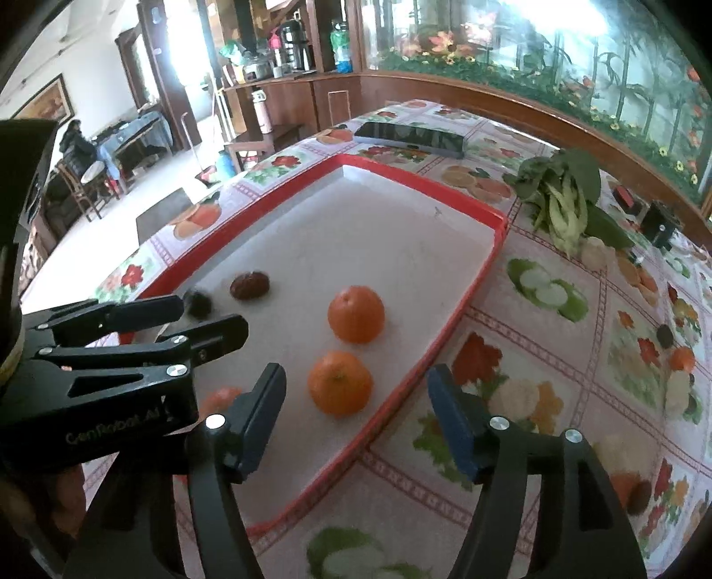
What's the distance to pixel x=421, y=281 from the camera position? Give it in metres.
Maybe 0.20 m.

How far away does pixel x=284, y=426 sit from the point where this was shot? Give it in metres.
It's 0.15 m away.

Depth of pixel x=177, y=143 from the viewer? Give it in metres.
Approximately 2.63 m.

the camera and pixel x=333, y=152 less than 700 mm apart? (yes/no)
yes

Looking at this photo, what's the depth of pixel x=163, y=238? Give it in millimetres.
Pixel x=163, y=238 sits about 257 mm away.

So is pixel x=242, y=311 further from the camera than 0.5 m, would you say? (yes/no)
no

